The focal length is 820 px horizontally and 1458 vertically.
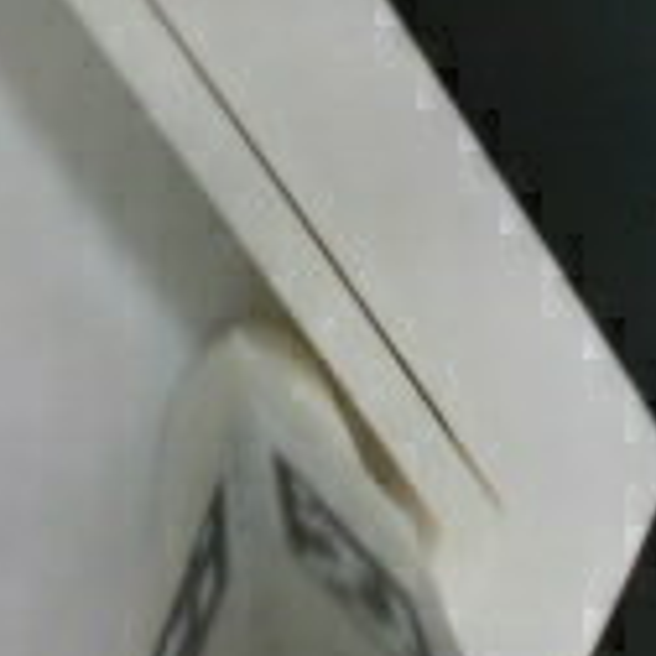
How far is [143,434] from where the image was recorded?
139mm

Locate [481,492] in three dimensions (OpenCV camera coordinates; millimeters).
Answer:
(23, 14, 122)

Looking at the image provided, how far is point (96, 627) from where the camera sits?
0.465 feet

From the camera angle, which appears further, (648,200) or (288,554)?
(648,200)

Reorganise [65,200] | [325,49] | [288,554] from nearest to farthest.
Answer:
1. [288,554]
2. [325,49]
3. [65,200]

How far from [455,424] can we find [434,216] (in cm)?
1.8

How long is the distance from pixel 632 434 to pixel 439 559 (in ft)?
0.101

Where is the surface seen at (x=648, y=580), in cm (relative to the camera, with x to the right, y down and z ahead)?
(6.2, 2.7, 16.1)

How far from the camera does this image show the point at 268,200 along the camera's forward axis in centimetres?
11.2

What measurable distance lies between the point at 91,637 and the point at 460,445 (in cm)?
6.7

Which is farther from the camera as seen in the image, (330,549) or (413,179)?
(413,179)

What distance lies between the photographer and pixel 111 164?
13.3 cm

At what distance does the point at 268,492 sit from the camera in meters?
0.077

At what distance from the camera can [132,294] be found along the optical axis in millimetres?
136

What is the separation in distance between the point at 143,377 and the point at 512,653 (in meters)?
0.065

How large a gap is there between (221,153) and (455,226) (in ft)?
0.109

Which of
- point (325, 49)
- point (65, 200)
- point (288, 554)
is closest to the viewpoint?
point (288, 554)

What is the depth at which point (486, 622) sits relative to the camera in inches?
4.91

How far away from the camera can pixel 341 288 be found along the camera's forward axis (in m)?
0.115

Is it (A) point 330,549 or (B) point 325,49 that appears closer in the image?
(A) point 330,549

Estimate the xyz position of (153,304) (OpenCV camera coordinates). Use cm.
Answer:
(-2.9, -0.2, 13.7)

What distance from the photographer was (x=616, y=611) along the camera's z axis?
16.1 cm
